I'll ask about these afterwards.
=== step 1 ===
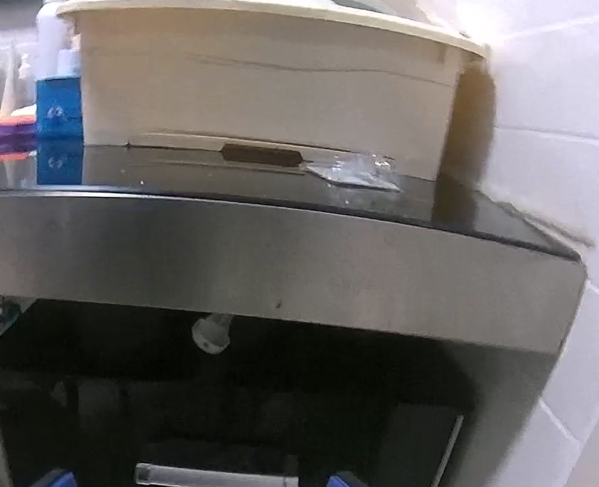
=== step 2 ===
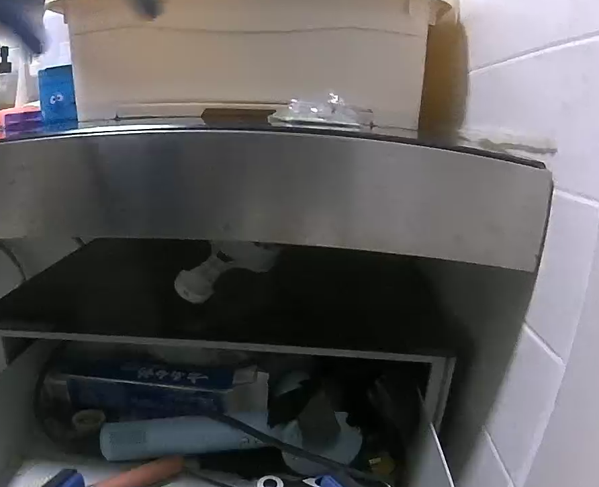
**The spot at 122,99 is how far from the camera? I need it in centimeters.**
50.3 cm

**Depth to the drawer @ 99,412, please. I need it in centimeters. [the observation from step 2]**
47.4 cm

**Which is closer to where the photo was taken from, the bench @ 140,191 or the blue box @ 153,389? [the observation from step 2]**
the bench

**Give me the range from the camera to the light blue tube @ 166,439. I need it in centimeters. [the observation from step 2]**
42.9 cm

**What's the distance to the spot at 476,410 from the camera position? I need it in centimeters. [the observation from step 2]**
39.8 cm

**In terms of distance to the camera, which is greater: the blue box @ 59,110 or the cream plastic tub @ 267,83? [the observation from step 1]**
the blue box

